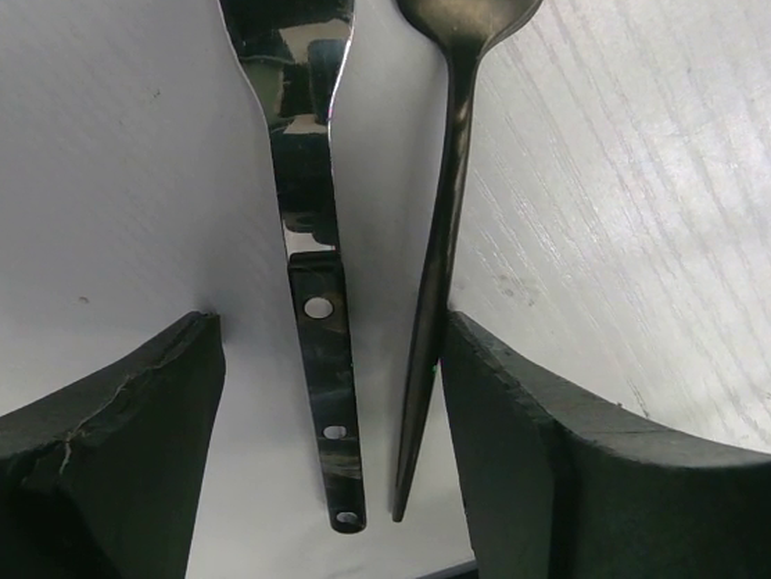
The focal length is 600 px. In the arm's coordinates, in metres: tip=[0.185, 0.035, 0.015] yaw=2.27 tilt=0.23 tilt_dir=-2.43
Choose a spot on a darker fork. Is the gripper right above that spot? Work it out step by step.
Darker fork: pixel (459, 79)
Where the gripper would land: (329, 324)
Offset right in the image ≈ 0.024 m
Offset up in the image ≈ 0.063 m
Image right, in the arm's axes = (cos(yaw), sin(yaw)) = (cos(2.27), sin(2.27)) = (-0.644, 0.765)
Image up, in the arm's axes = (-sin(yaw), cos(yaw)) = (-0.765, -0.644)
Move = offset right × image right + offset up × image up = 0.024 × (-0.644, 0.765) + 0.063 × (-0.765, -0.644) = (-0.064, -0.022) m
New position = tip + move = (0.185, 0.035) + (-0.064, -0.022) = (0.121, 0.013) m
Length of the move = √((-0.064)² + (-0.022)²) = 0.068 m
Lined up (within 0.02 m)? 0.068 ≥ 0.02, so no
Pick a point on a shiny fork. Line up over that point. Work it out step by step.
Shiny fork: pixel (294, 52)
Where the gripper would land: (329, 324)
Offset right in the image ≈ -0.005 m
Offset up in the image ≈ 0.068 m
Image right, in the arm's axes = (cos(yaw), sin(yaw)) = (cos(2.27), sin(2.27)) = (-0.644, 0.765)
Image up, in the arm's axes = (-sin(yaw), cos(yaw)) = (-0.765, -0.644)
Move = offset right × image right + offset up × image up = -0.005 × (-0.644, 0.765) + 0.068 × (-0.765, -0.644) = (-0.049, -0.048) m
New position = tip + move = (0.185, 0.035) + (-0.049, -0.048) = (0.136, -0.013) m
Length of the move = √((-0.049)² + (-0.048)²) = 0.069 m
Lined up to begin with (within 0.02 m)? 0.069 ≥ 0.02, so no
